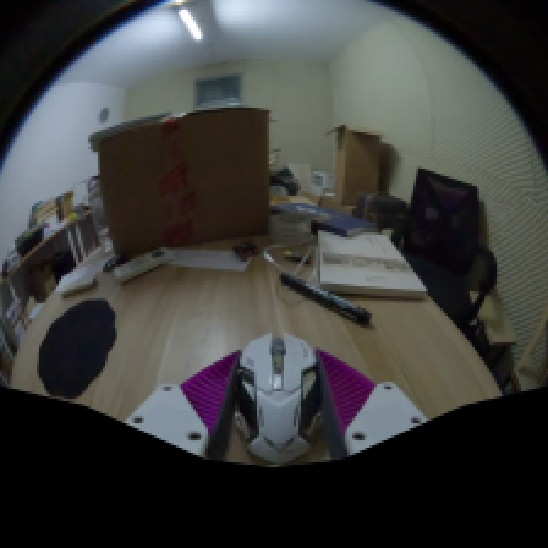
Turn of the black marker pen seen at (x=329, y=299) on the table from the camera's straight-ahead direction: 44°
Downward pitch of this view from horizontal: 31°
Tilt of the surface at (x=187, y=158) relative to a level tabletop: 89°
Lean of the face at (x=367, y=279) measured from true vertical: 89°
